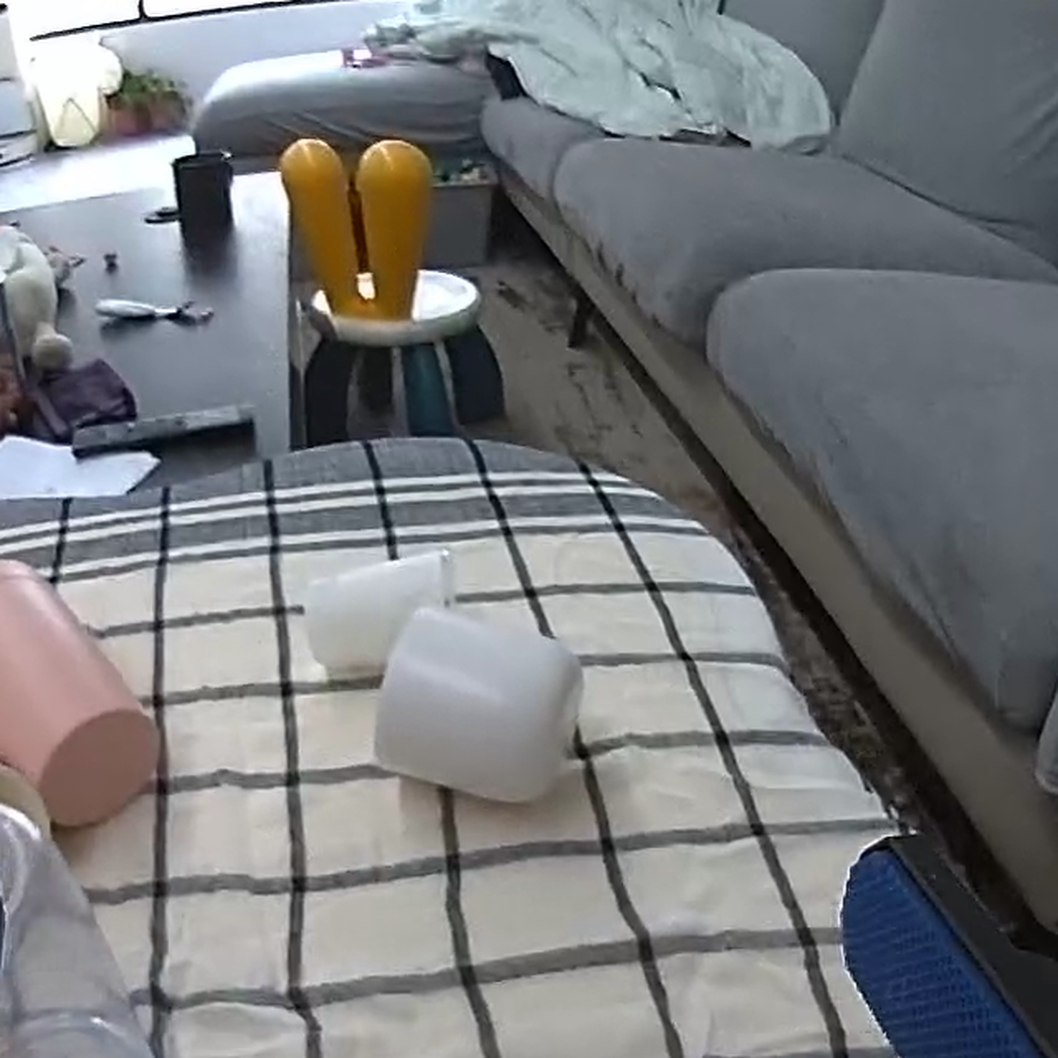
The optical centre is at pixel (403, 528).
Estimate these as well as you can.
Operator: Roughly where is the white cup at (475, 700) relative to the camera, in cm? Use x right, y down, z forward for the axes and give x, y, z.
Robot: (1.9, 5.0, 35.7)
